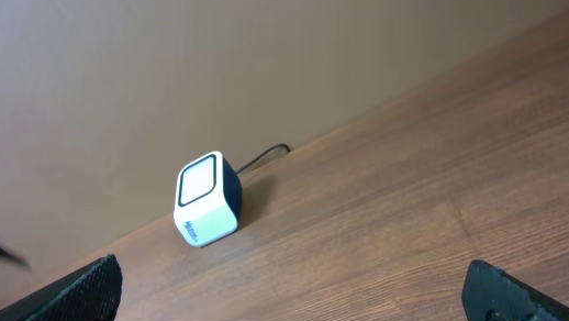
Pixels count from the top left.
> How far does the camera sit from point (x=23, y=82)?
23.6 inches
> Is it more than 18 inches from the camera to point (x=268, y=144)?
yes
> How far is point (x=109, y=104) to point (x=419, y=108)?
20.1 inches
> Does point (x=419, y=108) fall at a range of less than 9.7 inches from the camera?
no
